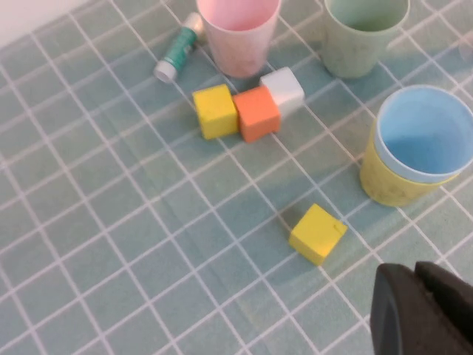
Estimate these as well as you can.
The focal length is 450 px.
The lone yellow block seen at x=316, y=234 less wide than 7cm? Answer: yes
